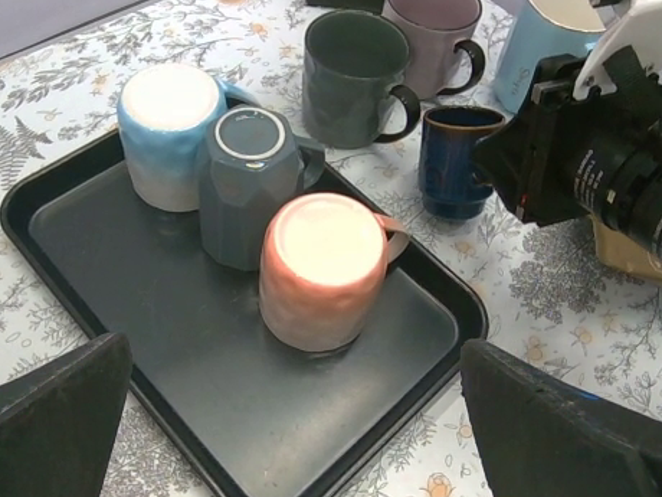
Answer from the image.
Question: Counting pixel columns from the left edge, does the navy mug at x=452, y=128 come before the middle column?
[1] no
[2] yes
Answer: 1

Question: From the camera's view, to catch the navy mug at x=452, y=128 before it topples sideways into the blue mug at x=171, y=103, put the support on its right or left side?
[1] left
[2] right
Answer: 1

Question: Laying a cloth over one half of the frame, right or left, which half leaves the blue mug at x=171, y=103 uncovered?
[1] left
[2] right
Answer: 2

